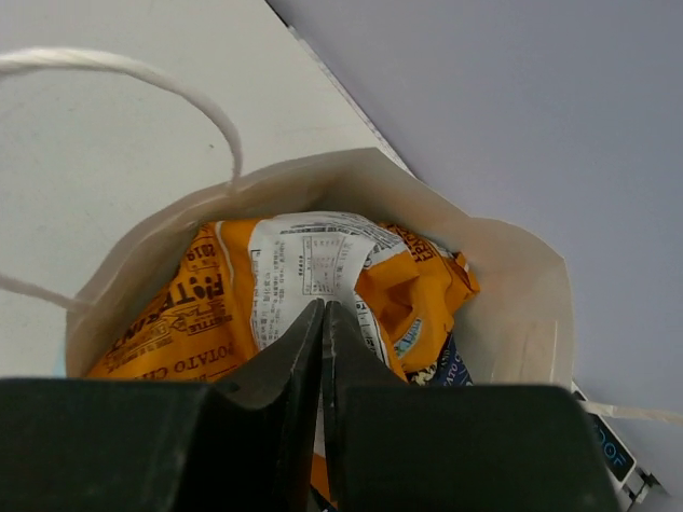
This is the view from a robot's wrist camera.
The depth of point <44, 31> is 0.44 m.
The z-distance from the camera to point <126, 368> is 0.16 m.
In this image, the depth of point <78, 124> is roughly 0.43 m.
